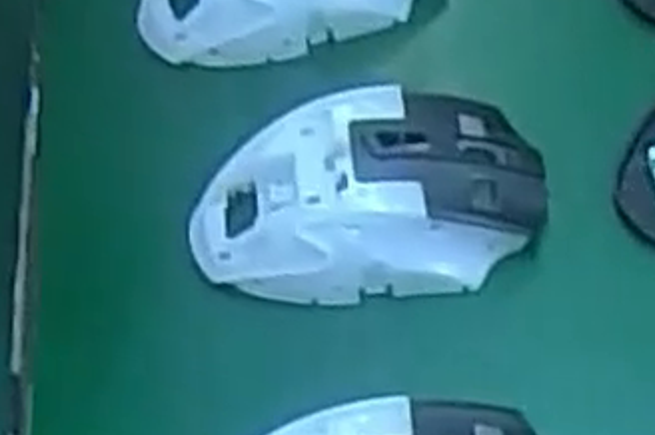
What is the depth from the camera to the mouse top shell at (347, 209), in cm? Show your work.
Edges: (187, 227), (548, 190)
Physical span across the view ≈ 12.2 cm
Apparent span = sqrt((548 - 187)^2 + (227 - 190)^2) = 363 px
Focal length ≈ 1440 px
Distance from the camera = focal length * physical span / apparent span = 1440 * 12.2 / 363 = 48.4 cm
